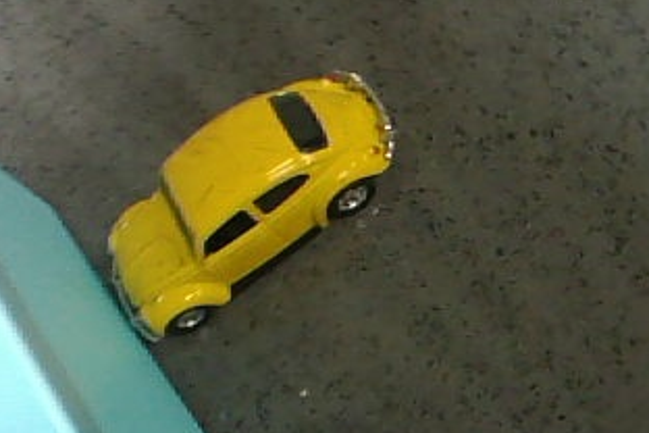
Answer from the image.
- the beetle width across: 0.049 m.
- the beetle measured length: 0.112 m.
